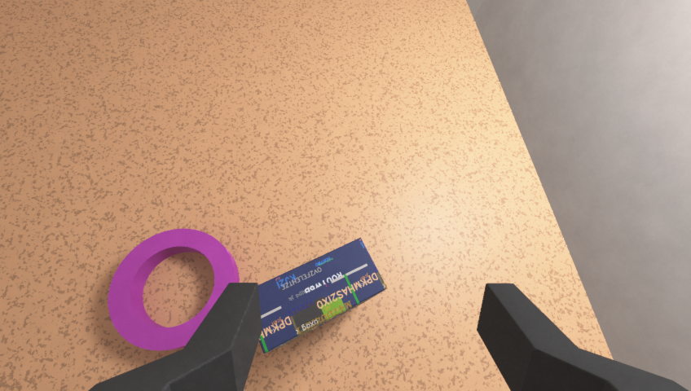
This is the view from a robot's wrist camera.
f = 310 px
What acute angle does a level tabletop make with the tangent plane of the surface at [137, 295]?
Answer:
around 90 degrees
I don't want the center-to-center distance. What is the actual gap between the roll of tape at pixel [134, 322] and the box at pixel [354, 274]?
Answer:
around 0.03 m
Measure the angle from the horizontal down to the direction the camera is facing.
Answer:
around 65 degrees
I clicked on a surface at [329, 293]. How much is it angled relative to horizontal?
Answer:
around 0 degrees
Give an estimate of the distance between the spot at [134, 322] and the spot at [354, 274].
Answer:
around 0.22 m
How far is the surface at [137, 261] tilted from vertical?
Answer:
around 90 degrees
